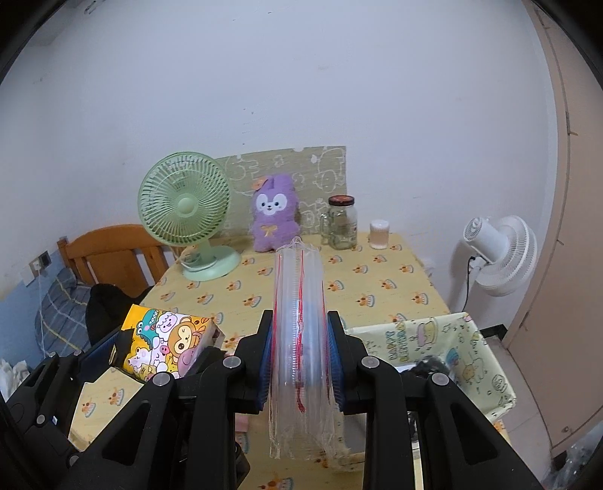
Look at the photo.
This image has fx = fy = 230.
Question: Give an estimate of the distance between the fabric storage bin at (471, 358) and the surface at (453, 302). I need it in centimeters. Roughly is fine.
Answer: roughly 83 cm

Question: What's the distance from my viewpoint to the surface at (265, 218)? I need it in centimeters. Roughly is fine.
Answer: roughly 64 cm

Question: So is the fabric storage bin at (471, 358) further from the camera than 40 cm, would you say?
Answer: no

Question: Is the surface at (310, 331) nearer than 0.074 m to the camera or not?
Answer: no

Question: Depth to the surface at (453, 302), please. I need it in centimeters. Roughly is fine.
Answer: roughly 88 cm

